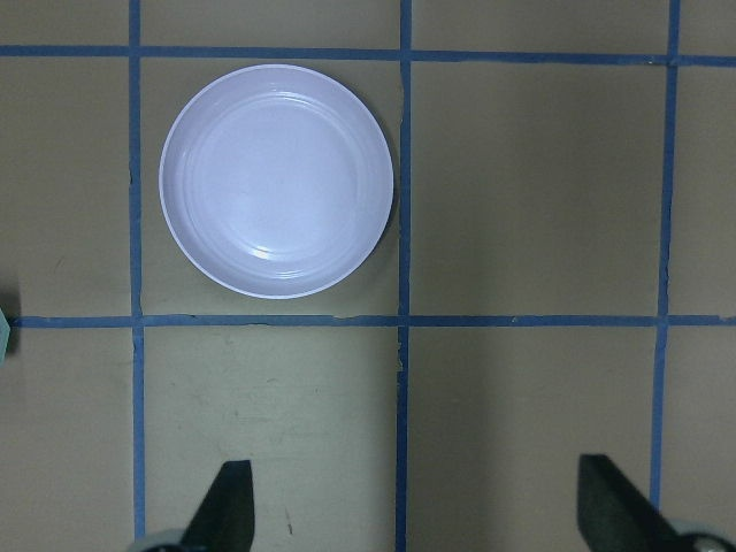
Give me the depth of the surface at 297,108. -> about 473 millimeters
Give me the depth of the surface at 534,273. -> about 495 millimeters
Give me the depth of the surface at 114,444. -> about 493 millimeters
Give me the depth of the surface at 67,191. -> about 481 millimeters
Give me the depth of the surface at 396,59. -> about 483 millimeters
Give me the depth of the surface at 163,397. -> about 492 millimeters
